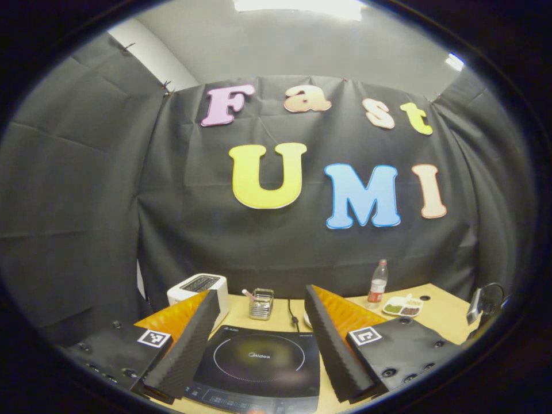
Distance from the surface at (x=187, y=292) to the surface at (x=128, y=206)? In cm, please. Round it.
62 cm
Identify whichever of the surface at (x=187, y=292) and the surface at (x=127, y=211) lies farther from the camera.
the surface at (x=127, y=211)
Estimate depth: the surface at (x=388, y=216). In cm, please. Round it.
75 cm
At what distance from the camera does the surface at (x=299, y=185) appear? In cm, please. Round it.
78 cm
What's the depth to the surface at (x=324, y=233)? In cm, please. Round it.
76 cm
